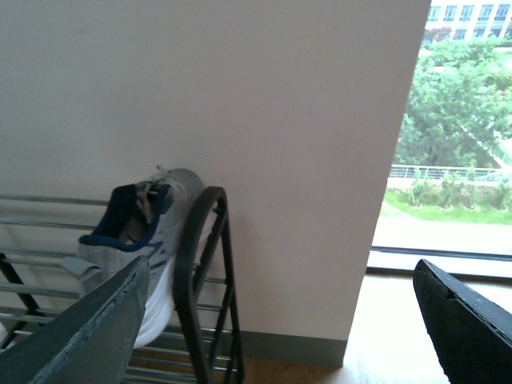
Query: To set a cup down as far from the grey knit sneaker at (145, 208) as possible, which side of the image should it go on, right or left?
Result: Right.
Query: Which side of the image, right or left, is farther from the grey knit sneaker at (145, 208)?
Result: Right.
